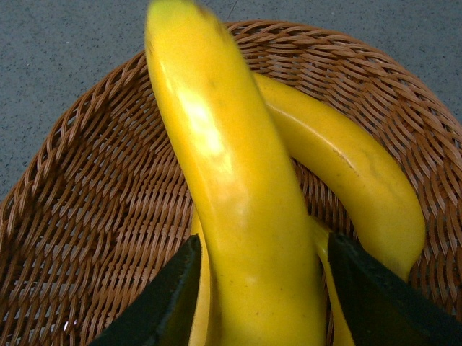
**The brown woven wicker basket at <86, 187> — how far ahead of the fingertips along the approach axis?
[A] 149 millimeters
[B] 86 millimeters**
B

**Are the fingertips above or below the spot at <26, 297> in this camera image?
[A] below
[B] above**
B

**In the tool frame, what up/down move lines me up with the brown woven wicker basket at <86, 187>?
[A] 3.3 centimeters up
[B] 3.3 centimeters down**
B

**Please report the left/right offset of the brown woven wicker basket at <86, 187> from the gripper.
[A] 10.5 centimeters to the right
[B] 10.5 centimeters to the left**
B

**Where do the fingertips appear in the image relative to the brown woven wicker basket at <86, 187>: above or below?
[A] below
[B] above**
A

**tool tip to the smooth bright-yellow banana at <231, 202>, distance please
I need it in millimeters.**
19 millimeters

